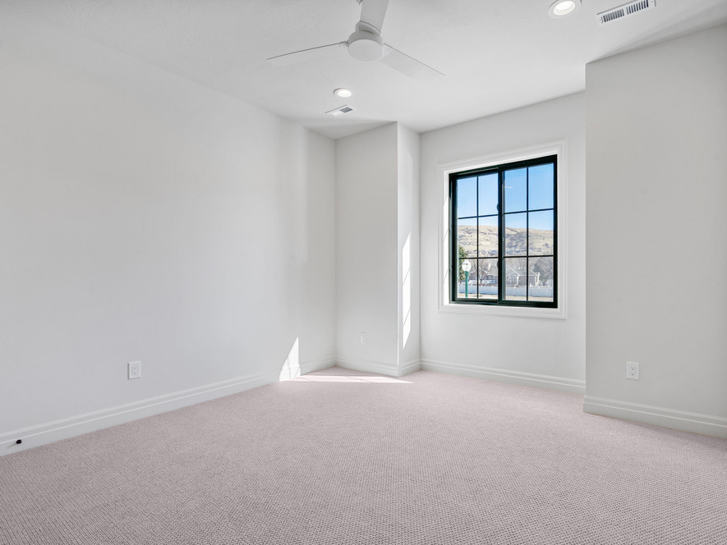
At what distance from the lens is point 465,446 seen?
8.21 ft

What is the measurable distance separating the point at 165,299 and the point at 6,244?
1013 mm

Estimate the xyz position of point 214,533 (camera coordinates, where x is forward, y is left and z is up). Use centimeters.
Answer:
(171, 59, -104)

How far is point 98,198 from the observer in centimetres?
291

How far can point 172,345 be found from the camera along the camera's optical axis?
3.34 m

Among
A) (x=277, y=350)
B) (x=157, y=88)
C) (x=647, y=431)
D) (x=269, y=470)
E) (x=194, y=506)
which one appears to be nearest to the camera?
(x=194, y=506)

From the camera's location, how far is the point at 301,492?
2.00m

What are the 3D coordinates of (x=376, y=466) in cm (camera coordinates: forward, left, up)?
(226, -7, -105)

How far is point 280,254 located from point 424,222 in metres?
1.58

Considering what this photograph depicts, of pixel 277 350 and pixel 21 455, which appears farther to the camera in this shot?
pixel 277 350

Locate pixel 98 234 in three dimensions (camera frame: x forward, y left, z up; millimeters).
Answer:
(2913, 1771, 256)

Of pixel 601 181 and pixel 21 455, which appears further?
pixel 601 181

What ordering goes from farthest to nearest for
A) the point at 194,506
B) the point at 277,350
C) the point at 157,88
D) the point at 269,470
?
the point at 277,350, the point at 157,88, the point at 269,470, the point at 194,506

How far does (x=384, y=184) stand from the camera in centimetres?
442

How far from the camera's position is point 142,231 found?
10.4ft

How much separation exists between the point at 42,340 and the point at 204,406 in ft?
3.96

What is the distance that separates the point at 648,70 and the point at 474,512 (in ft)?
9.83

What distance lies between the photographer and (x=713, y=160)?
2.56 metres

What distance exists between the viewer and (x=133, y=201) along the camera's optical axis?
3102 mm

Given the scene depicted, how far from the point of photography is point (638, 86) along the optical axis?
2835 mm

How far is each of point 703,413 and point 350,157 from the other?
385cm

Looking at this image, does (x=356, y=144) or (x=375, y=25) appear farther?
(x=356, y=144)

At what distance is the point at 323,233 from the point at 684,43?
11.3 feet
